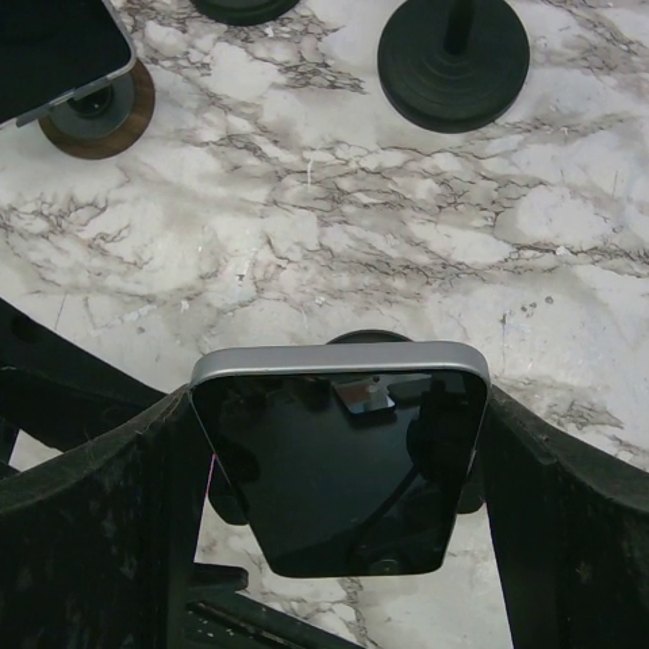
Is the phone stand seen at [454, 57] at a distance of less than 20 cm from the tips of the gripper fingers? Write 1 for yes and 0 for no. 0
